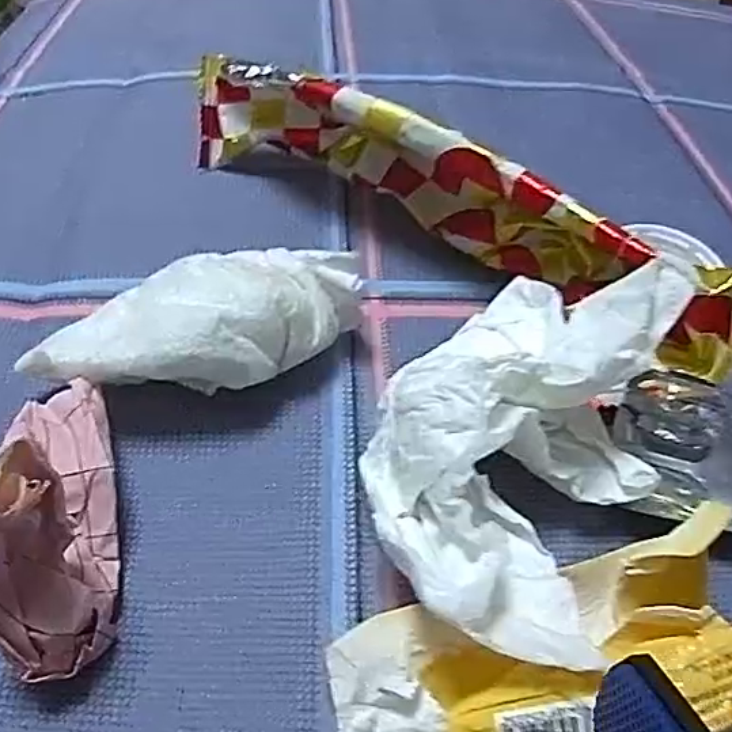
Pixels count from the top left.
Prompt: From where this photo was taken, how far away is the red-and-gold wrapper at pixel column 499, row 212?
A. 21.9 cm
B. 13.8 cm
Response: A

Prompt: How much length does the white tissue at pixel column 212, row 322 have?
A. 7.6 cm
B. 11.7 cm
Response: A

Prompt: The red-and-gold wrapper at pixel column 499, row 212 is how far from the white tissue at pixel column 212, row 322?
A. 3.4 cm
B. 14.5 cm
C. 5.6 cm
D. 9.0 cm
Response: D

